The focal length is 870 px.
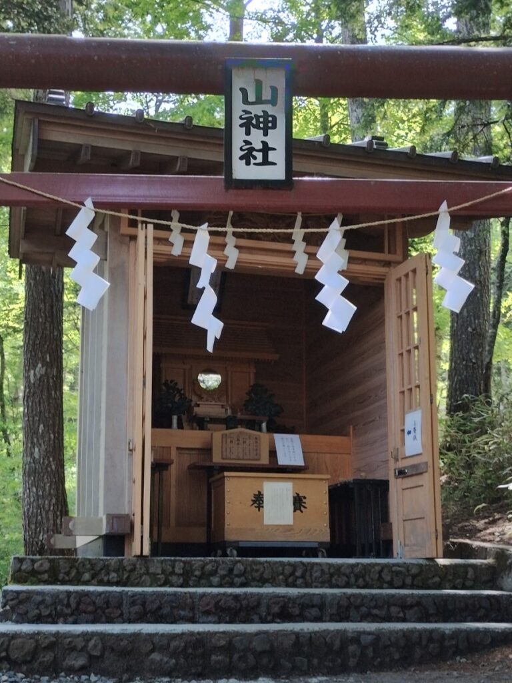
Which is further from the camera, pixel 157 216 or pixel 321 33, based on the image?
pixel 321 33

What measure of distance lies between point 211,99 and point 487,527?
9.92 meters

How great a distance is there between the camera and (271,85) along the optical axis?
164 inches

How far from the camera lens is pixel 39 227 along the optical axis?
321 inches

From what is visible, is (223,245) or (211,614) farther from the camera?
(223,245)

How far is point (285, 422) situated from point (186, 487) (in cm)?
185

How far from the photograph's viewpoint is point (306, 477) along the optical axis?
24.5 ft

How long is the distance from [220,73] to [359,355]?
4.63 metres

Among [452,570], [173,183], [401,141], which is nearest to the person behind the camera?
[173,183]

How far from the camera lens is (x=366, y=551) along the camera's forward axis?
7496 mm

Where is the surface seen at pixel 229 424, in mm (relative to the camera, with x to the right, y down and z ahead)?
(-269, 827, 8648)

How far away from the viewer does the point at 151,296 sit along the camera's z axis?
6352mm

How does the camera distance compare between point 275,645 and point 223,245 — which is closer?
point 275,645

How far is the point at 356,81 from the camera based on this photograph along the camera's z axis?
392 cm

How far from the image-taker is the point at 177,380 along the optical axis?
927 centimetres

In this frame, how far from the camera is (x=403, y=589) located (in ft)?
19.7

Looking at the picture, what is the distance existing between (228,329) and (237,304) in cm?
49

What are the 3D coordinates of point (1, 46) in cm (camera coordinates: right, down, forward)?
(-110, -128, 375)

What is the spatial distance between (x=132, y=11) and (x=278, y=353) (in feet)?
28.5

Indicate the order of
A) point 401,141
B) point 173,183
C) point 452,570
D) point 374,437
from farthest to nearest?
point 401,141 → point 374,437 → point 452,570 → point 173,183

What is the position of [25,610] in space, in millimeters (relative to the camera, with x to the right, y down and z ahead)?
(-1358, 1582, 5102)

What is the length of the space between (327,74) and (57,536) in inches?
156

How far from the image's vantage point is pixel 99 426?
6.93 m
